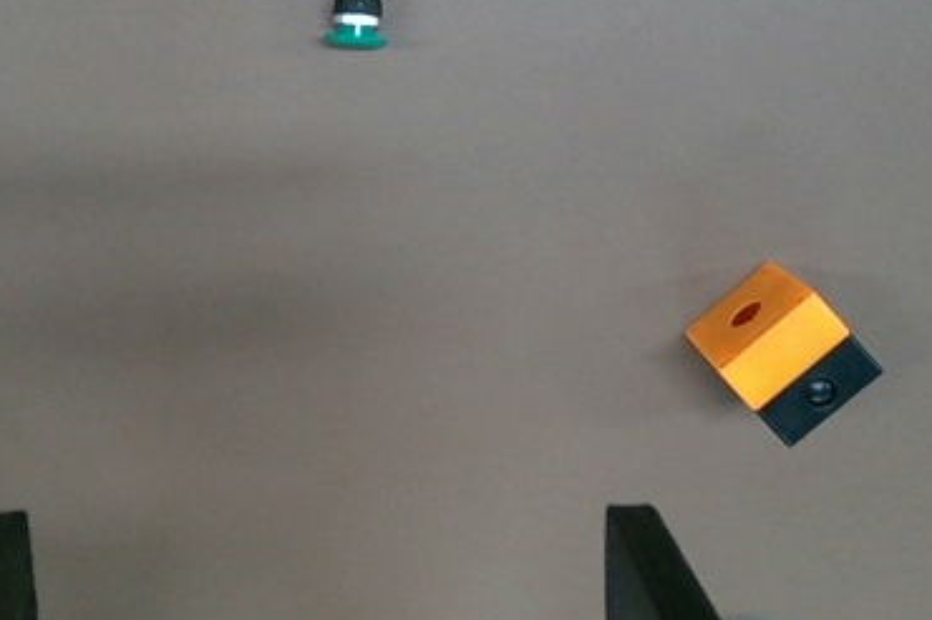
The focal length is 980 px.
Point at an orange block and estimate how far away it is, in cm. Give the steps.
Position in the image: (772, 328)
Edges: (720, 372), (814, 292)
Size in pixels = sqrt((814 - 720)^2 + (372 - 292)^2) = 123 px
Actual size: about 7.0 cm
Distance = focal length * actual size / size in pixels = 980 * 7.0 / 123 = 55.8 cm
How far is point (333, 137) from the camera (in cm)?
62.0
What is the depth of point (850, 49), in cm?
60.0
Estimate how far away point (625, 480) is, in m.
0.654
